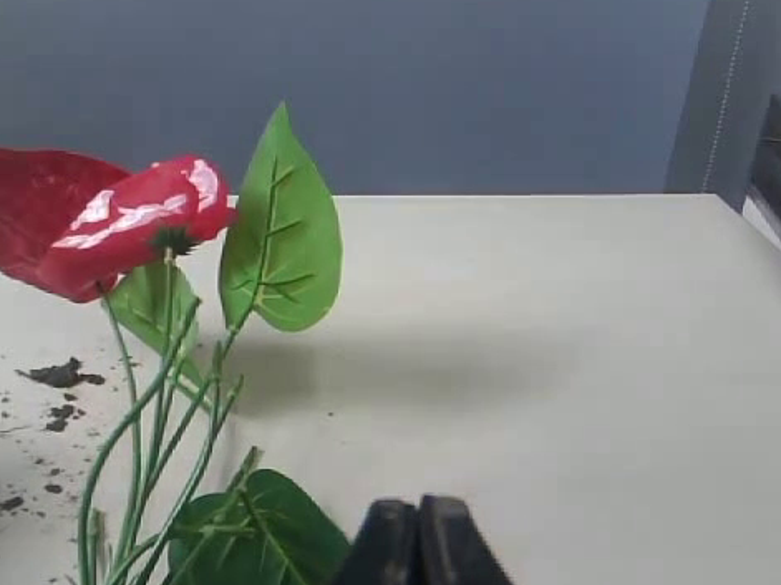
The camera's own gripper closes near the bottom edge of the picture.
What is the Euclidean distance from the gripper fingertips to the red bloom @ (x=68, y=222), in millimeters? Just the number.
394

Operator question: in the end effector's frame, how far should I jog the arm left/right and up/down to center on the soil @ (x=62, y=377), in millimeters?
left: 203; down: 114

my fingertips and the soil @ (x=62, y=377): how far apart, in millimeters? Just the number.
410

